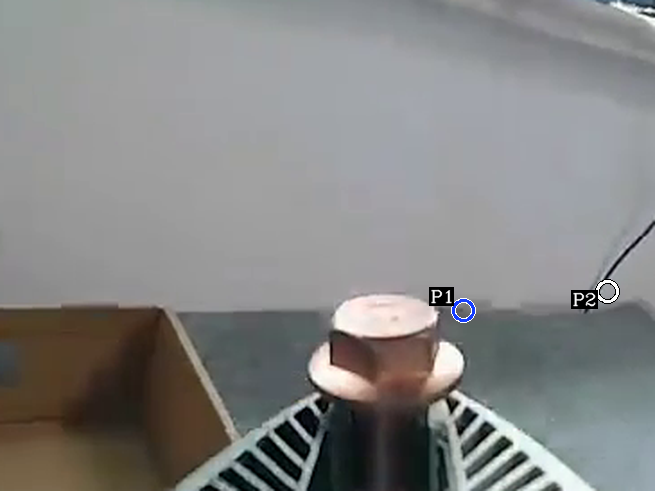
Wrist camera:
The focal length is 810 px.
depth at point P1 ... 25.8 in
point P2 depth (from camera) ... 28.4 in
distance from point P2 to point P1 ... 6.2 in
